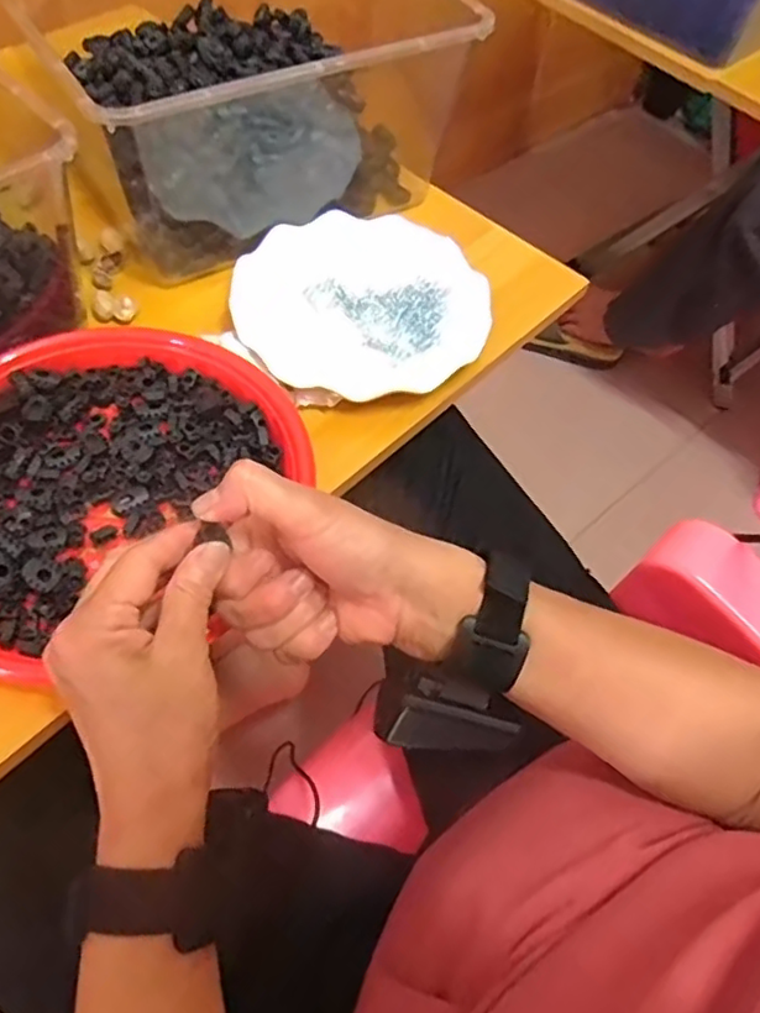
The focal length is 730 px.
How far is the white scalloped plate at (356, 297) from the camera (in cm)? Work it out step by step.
Endpoints: (228, 307), (492, 307)
Real size ≈ 19.4 cm
Size in pixels = 492 − 228 = 264 px
Distance = focal length × real size / size in pixels = 730 × 19.4 / 264 = 53.6 cm
